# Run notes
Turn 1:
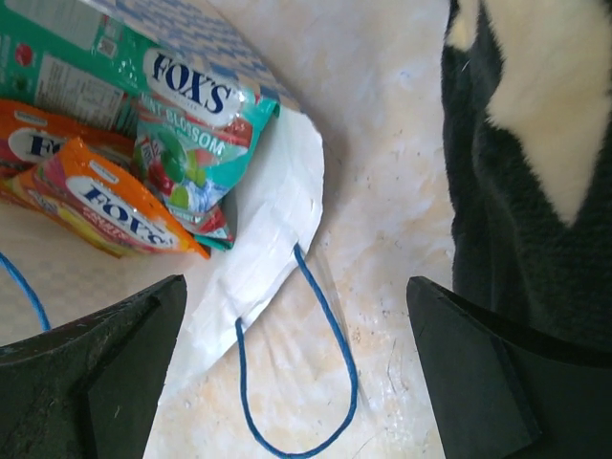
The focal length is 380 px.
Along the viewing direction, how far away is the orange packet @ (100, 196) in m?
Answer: 0.291m
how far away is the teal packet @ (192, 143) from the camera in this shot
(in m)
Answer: 0.264m
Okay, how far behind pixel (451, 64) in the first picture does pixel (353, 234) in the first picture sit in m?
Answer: 0.072m
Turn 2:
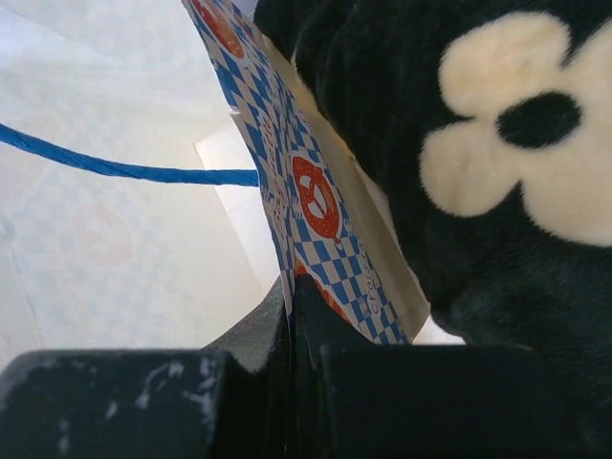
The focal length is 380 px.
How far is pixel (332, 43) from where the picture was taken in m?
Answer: 0.223m
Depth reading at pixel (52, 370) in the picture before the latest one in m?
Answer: 0.070m
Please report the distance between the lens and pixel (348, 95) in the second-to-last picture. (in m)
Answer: 0.246m
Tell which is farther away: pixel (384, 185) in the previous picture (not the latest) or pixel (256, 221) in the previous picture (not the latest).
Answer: pixel (256, 221) in the previous picture (not the latest)
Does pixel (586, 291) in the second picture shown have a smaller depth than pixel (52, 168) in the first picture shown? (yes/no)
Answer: yes
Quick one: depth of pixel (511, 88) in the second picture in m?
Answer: 0.143m
